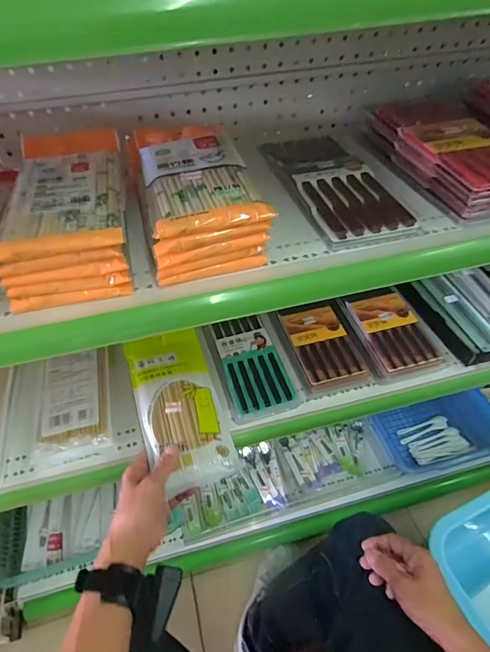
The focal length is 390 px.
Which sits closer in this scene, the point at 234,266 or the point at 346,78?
the point at 234,266

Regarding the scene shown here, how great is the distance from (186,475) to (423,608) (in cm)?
33.2

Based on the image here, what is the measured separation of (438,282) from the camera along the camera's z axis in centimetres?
83.9

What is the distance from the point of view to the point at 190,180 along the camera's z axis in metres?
0.405

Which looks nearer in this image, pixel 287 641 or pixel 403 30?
pixel 403 30

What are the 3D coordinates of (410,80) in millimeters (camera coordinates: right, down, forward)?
(277, -411, 653)

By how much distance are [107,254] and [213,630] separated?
97.9 cm

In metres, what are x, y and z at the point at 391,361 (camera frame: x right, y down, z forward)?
(0.254, 0.063, 0.680)

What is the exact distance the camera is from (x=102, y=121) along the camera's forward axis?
56.6 centimetres

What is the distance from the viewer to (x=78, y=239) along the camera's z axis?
329 mm

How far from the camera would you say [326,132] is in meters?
0.679

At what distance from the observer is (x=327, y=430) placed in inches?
40.85

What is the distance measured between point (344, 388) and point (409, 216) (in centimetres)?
33.3

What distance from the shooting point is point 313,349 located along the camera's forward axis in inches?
28.18

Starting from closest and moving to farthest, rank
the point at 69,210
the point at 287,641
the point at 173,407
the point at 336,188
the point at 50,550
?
1. the point at 69,210
2. the point at 336,188
3. the point at 173,407
4. the point at 287,641
5. the point at 50,550

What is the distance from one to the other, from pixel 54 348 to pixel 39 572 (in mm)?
485

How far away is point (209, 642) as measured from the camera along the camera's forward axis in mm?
902

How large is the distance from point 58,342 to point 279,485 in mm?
612

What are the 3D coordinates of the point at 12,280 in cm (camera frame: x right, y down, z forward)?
(-21.1, -4.1, 34.3)

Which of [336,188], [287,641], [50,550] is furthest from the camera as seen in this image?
[50,550]

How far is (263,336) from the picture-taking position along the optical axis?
2.395ft

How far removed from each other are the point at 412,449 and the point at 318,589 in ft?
1.651
